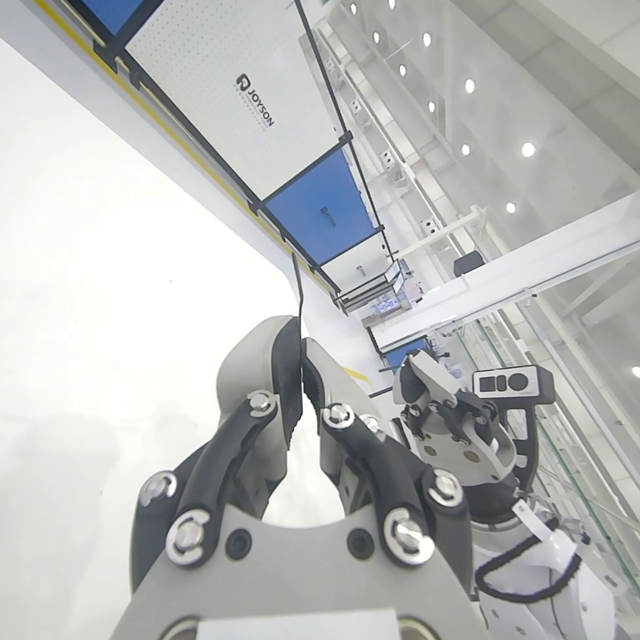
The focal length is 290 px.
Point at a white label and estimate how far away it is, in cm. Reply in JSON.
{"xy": [345, 633], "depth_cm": 5.4}
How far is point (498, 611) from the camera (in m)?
0.23
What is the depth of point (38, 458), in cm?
17.3
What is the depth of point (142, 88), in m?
1.74
